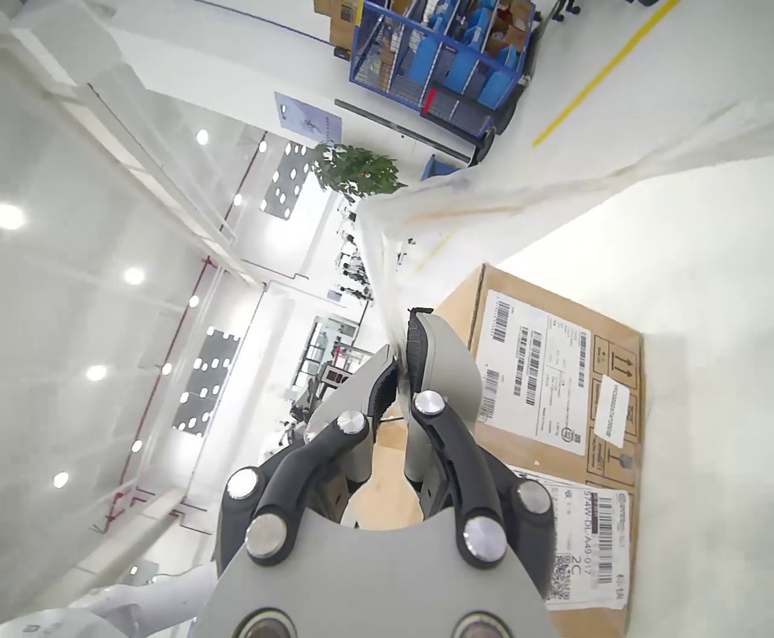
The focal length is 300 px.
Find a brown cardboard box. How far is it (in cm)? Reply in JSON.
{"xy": [614, 355], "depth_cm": 24.4}
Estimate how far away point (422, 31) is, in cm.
230.6
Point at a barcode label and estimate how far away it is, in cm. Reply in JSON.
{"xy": [522, 331], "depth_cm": 22.3}
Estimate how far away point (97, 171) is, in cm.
319.6
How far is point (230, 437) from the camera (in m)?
5.238
